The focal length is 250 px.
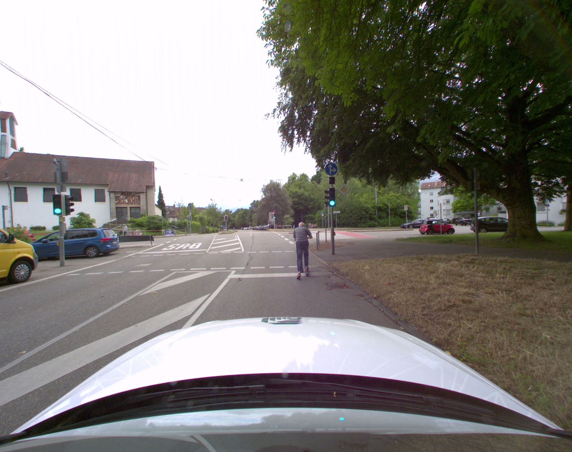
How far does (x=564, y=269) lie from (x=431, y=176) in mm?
13366

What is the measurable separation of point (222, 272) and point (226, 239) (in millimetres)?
14938

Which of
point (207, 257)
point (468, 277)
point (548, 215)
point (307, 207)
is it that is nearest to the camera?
point (468, 277)

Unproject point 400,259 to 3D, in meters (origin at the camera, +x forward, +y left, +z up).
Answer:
(7.55, -3.46, -1.00)

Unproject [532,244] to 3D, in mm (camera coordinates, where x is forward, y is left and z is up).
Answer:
(10191, -9878, -729)

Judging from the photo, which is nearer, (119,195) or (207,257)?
(207,257)

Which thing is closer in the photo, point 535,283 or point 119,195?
point 535,283

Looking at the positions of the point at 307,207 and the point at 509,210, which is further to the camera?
the point at 307,207

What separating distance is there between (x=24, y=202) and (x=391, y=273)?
172 ft

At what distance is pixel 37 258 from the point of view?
7.69 metres

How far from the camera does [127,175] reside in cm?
4382

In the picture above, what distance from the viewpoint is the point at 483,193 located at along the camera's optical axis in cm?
1411

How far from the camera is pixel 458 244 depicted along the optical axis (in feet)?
41.7

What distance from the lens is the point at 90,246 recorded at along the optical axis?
42.2 ft

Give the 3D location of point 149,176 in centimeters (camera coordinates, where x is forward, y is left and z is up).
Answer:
(4516, 2565, 919)

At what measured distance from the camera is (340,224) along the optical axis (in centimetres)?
4335

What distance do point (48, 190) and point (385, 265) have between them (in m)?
51.2

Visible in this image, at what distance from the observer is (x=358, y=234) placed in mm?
26578

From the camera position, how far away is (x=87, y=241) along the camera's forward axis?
12792 millimetres

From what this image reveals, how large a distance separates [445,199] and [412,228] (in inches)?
1791

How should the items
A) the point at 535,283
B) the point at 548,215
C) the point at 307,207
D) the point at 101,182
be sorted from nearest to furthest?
the point at 535,283 < the point at 548,215 < the point at 101,182 < the point at 307,207

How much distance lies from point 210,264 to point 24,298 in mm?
5071

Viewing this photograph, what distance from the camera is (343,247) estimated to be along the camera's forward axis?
46.8 ft
